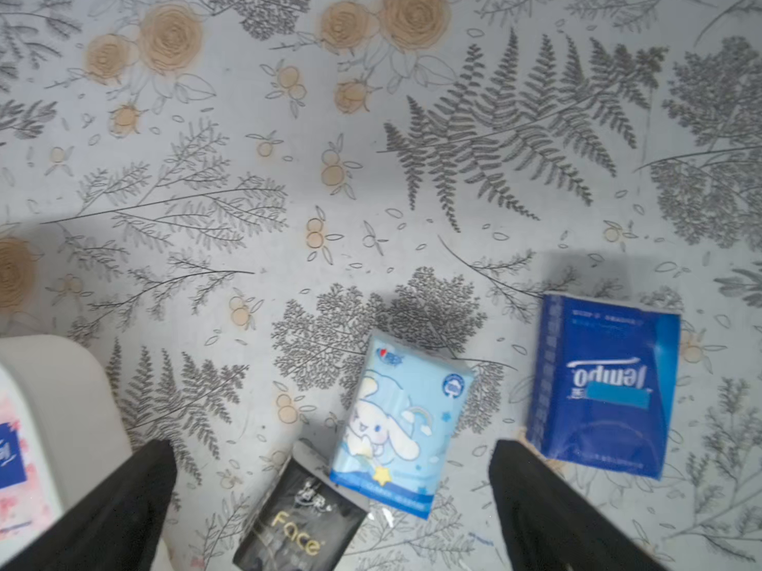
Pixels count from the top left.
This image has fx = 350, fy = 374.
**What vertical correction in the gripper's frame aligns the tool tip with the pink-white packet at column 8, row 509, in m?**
0.096 meters down

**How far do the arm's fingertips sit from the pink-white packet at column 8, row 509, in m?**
Around 0.196 meters

